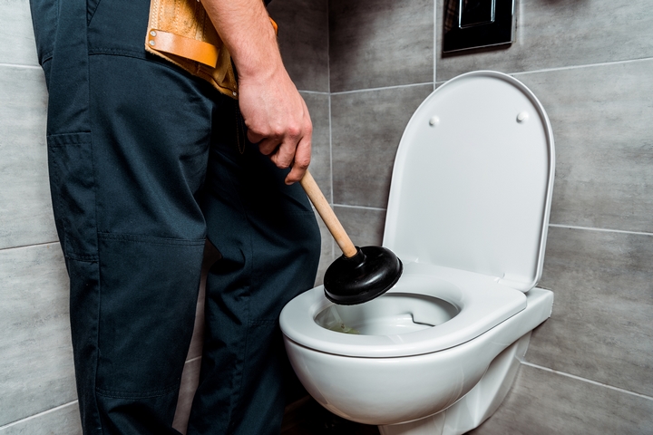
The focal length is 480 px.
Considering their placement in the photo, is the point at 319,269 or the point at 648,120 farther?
the point at 319,269

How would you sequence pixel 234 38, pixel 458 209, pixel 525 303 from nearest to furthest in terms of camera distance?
pixel 234 38
pixel 525 303
pixel 458 209

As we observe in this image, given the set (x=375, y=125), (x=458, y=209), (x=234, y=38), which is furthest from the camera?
(x=375, y=125)

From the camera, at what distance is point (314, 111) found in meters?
1.32

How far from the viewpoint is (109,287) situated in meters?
0.67

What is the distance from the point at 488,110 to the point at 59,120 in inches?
30.3

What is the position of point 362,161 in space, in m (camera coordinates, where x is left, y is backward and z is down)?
(-0.10, -1.30, -0.15)

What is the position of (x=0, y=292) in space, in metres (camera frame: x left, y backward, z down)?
(0.56, -0.83, 0.13)

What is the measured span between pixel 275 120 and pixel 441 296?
1.56 ft

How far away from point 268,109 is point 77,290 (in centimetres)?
37

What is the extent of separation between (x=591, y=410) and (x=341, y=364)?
623mm

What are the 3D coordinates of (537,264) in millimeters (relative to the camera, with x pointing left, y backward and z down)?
(-393, -897, 87)

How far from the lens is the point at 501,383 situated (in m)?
0.98

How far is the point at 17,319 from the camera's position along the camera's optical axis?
852 mm

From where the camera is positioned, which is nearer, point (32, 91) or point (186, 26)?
point (186, 26)

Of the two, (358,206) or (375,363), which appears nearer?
(375,363)

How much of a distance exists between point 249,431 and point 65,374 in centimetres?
37

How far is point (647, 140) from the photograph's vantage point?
0.86m

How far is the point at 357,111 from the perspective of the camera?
1294 millimetres

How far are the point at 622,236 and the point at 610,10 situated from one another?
42 cm

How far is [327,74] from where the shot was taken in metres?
1.35

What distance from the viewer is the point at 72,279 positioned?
69cm

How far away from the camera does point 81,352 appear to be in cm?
69
